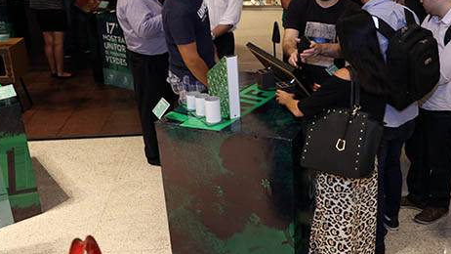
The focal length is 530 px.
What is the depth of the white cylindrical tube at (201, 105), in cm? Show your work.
Opposite edges: (202, 92), (198, 117)
Physical size ≈ 11.9 cm
Size in the image = sqrt((202 - 198)^2 + (117 - 92)^2) = 25 px
Depth = focal length * physical size / size in the image = 530 * 11.9 / 25 = 252.3 cm
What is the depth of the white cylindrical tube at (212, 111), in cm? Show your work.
Opposite edges: (211, 95), (213, 124)
Physical size ≈ 13.6 cm
Size in the image = sqrt((213 - 211)^2 + (124 - 95)^2) = 29 px
Depth = focal length * physical size / size in the image = 530 * 13.6 / 29 = 248.6 cm
